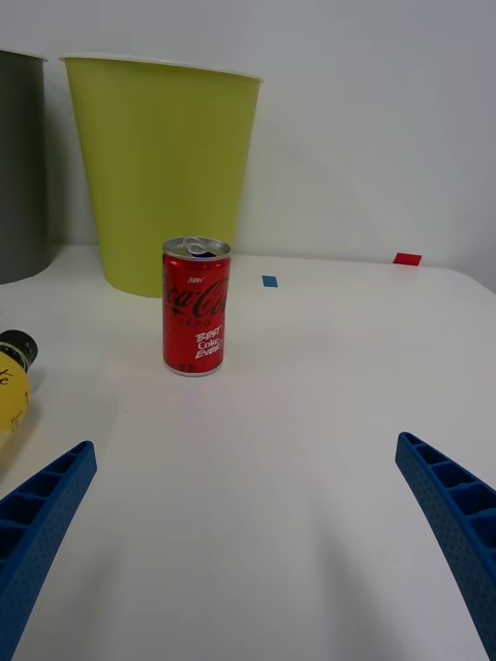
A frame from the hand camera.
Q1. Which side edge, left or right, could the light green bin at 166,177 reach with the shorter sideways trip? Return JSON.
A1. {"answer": "left"}

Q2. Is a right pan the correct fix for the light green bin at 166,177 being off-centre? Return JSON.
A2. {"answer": "no"}

